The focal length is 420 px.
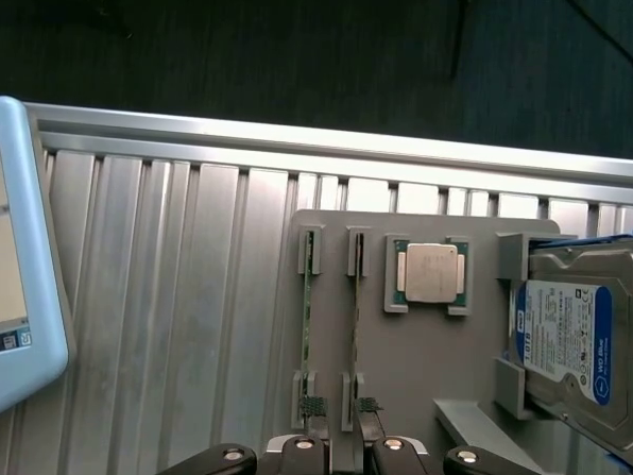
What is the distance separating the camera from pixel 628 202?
32.9 cm

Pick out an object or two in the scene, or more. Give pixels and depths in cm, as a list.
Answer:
- silver processor chip (431, 274): 30.6 cm
- blue-labelled hard drive (575, 340): 22.6 cm
- light-blue tablet (9, 256): 29.8 cm
- grey holder plate (427, 360): 31.5 cm

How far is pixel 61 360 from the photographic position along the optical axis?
0.292m

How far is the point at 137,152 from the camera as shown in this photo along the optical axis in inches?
13.40

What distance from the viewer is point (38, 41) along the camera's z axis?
1241mm

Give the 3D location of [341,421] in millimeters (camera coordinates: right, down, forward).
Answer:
(19, 138, 308)

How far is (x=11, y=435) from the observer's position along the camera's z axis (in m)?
0.329

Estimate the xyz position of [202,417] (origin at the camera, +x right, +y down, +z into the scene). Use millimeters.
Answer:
(-89, 141, 323)

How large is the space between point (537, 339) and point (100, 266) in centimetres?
32.7

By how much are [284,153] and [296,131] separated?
0.021 m

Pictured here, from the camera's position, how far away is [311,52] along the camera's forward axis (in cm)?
123.2

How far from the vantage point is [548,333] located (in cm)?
25.3

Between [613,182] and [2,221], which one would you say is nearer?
[2,221]

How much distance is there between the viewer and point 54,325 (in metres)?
0.294

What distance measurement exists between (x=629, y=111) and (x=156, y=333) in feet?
4.723

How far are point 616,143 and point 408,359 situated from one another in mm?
1253

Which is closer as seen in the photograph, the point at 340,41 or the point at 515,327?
the point at 515,327

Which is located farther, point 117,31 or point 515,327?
point 117,31
